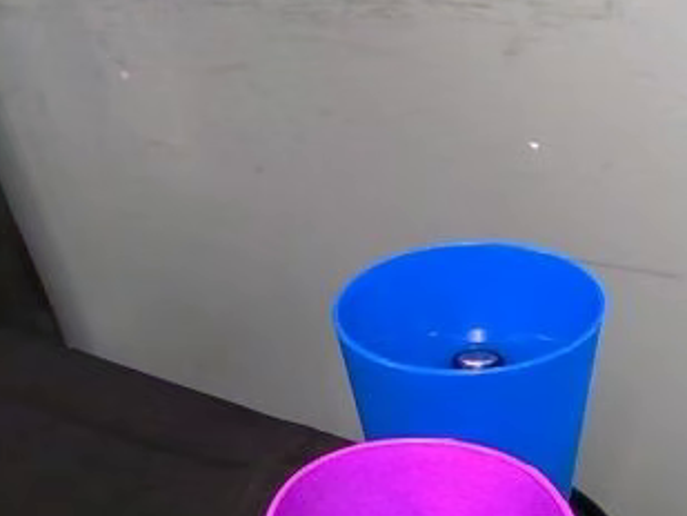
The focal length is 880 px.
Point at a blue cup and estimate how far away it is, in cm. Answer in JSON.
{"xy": [468, 319], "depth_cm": 20.0}
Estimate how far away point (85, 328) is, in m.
1.102
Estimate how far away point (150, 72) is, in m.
0.820
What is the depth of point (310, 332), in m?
0.881
